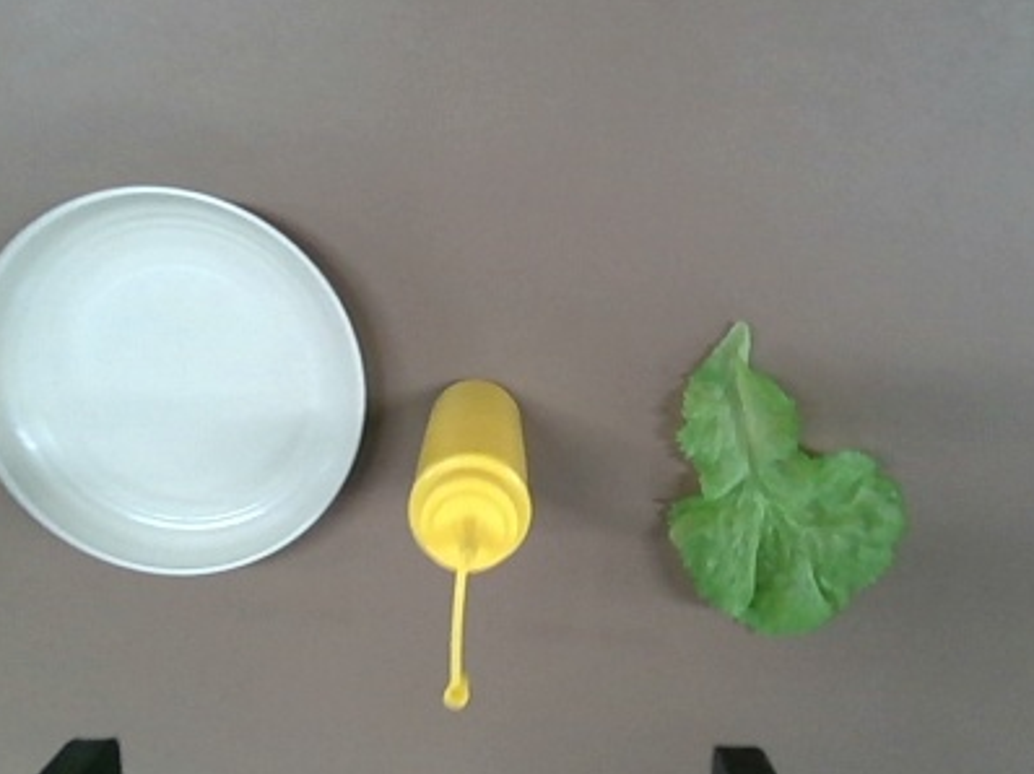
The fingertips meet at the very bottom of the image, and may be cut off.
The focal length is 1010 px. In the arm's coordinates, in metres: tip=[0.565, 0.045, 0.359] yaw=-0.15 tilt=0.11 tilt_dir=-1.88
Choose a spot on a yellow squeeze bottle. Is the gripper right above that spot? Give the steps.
Yellow squeeze bottle: at (471, 502)
Where the gripper would land: (476, 361)
Gap right in the picture ≈ 0.001 m
Gap up in the picture ≈ -0.026 m
Picture right, in the arm's axes = (cos(yaw), sin(yaw)) = (cos(-0.15), sin(-0.15)) = (0.989, -0.149)
Picture up, in the arm's axes = (-sin(yaw), cos(yaw)) = (0.149, 0.989)
Move = gap right * picture right + gap up * picture up = 0.001 * (0.989, -0.149) + (-0.026) * (0.149, 0.989) = (-0.003, -0.026) m
Target = tip + move = (0.565, 0.045) + (-0.003, -0.026) = (0.562, 0.019) m
Distance to move = sqrt((-0.003)^2 + (-0.026)^2) = 0.026 m
Lined up (within 0.02 m)? 0.026 >= 0.02, so no
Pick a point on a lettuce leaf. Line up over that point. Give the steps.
Lettuce leaf: at (788, 528)
Where the gripper would land: (476, 361)
Gap right in the picture ≈ 0.162 m
Gap up in the picture ≈ -0.088 m
Picture right, in the arm's axes = (cos(yaw), sin(yaw)) = (cos(-0.15), sin(-0.15)) = (0.989, -0.149)
Picture up, in the arm's axes = (-sin(yaw), cos(yaw)) = (0.149, 0.989)
Move = gap right * picture right + gap up * picture up = 0.162 * (0.989, -0.149) + (-0.088) * (0.149, 0.989) = (0.147, -0.111) m
Target = tip + move = (0.565, 0.045) + (0.147, -0.111) = (0.712, -0.066) m
Distance to move = sqrt(0.147^2 + (-0.111)^2) = 0.184 m
Already lined up (within 0.02 m)? 0.184 >= 0.02, so no
